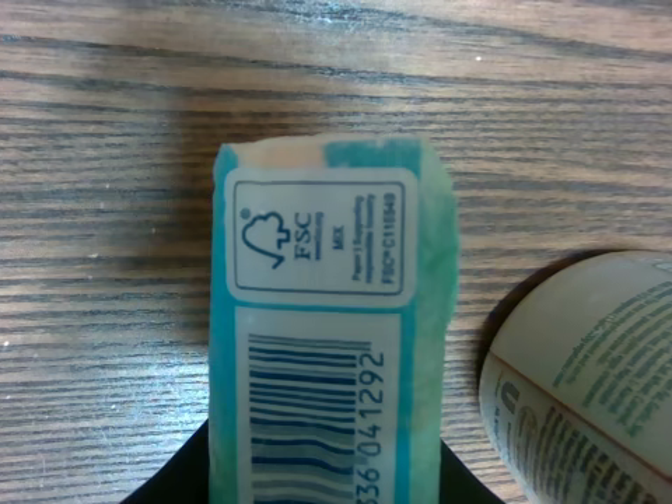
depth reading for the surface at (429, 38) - 0.091 m
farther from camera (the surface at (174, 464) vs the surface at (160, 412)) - the surface at (160, 412)
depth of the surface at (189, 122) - 0.087 m
